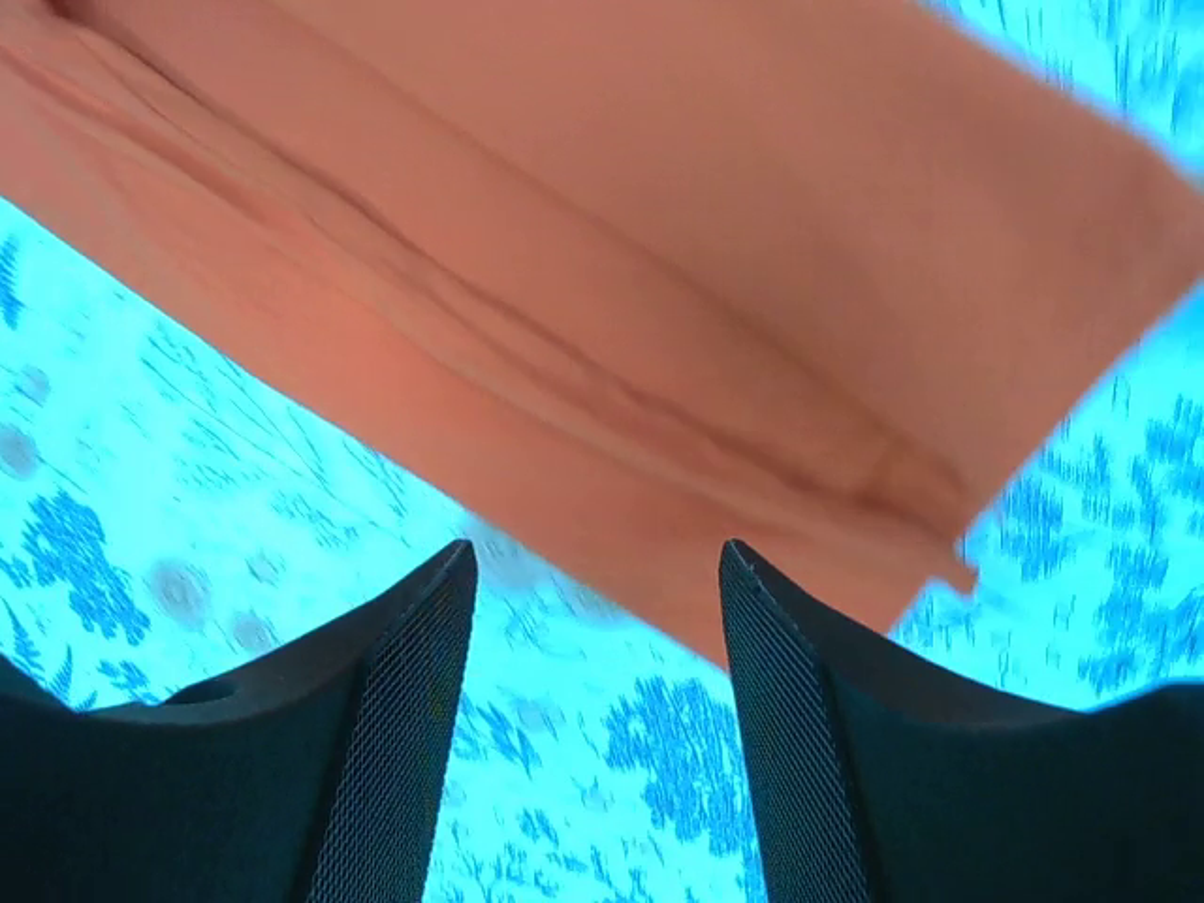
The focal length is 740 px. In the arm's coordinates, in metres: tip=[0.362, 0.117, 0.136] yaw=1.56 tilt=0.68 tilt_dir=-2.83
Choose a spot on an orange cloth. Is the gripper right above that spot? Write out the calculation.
Orange cloth: at (670, 277)
Going straight down, the gripper lands at: (684, 435)
Gap right in the image ≈ -0.007 m
Gap up in the image ≈ 0.055 m
Image right, in the arm's axes = (cos(yaw), sin(yaw)) = (cos(1.56), sin(1.56)) = (0.011, 1.000)
Image up, in the arm's axes = (-sin(yaw), cos(yaw)) = (-1.000, 0.011)
Move = gap right · image right + gap up · image up = -0.007 · (0.011, 1.000) + 0.055 · (-1.000, 0.011) = (-0.055, -0.006) m
New position = tip + move = (0.362, 0.117) + (-0.055, -0.006) = (0.307, 0.111) m
Distance to move = √((-0.055)² + (-0.006)²) = 0.055 m
Lined up (within 0.02 m)? 0.055 ≥ 0.02, so no
